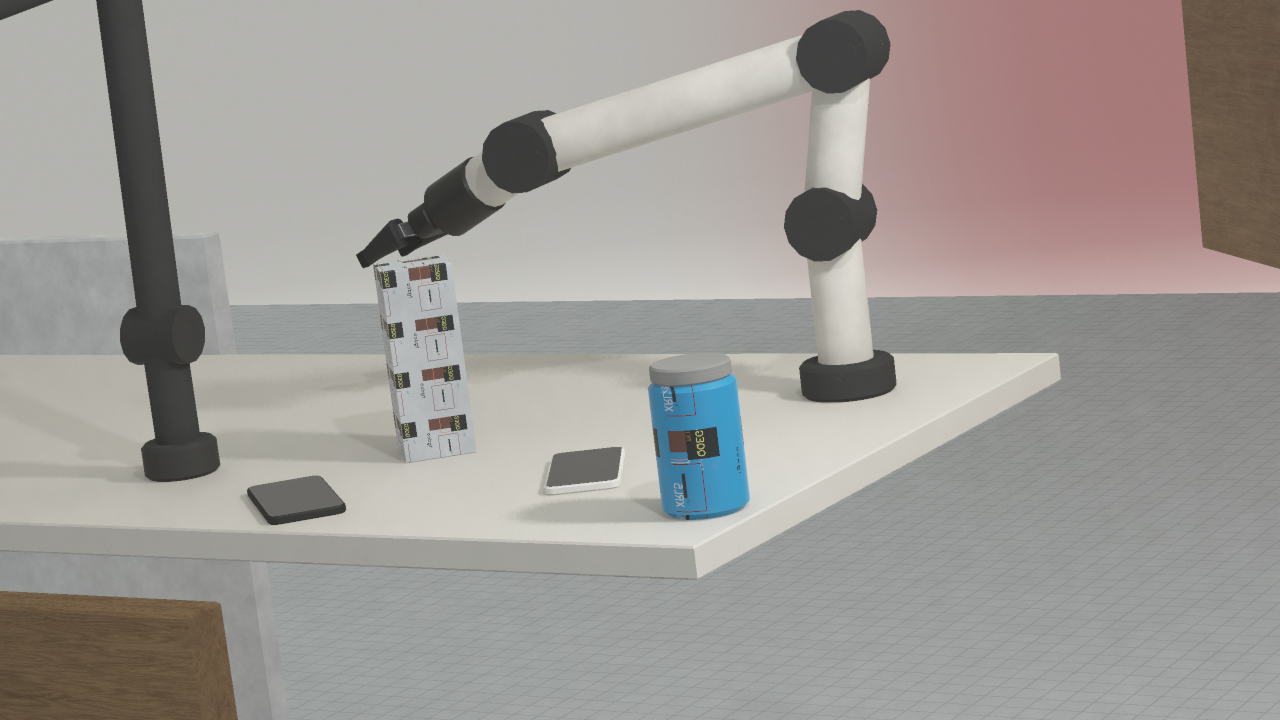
what depth is the box at column 424, row 358 at
Tell me briefly.
Roughly 3.16 metres.

Depth to the jar at column 698, row 436, please. Answer in a sentence.
The jar at column 698, row 436 sits about 2.79 metres away.

depth of the point at column 972, row 523 relative to the phone at column 585, row 471, how much more
Tell me briefly.
2.66 metres more distance.

